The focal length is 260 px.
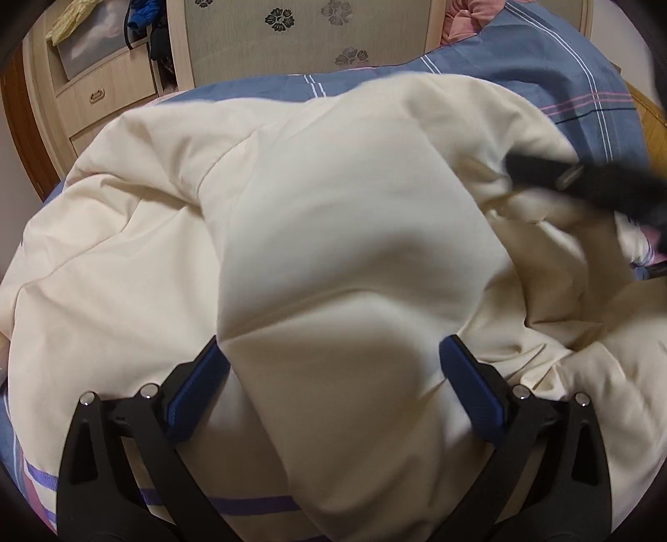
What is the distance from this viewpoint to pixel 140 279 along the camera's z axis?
9.9 cm

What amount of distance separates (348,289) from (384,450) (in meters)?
0.066

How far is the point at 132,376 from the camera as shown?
0.268ft

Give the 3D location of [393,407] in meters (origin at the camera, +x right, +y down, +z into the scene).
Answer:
(0.024, 0.055, 0.088)

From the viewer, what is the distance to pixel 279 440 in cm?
7.9

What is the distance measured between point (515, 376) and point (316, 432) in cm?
9.2

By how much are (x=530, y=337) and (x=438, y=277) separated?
0.215 feet

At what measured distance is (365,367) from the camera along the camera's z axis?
0.300ft

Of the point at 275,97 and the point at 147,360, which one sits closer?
the point at 147,360

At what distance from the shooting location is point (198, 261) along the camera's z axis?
0.363 feet

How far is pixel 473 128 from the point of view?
82 mm

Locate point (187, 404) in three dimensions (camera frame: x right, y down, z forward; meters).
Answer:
(-0.048, 0.045, 0.066)

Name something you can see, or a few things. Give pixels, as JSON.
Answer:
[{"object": "cabinet", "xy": [99, 96]}]

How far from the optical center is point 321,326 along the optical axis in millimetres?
93

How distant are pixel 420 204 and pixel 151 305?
122 millimetres

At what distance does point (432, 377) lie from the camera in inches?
3.77

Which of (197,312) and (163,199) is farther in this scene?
(163,199)

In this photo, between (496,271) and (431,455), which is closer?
(431,455)
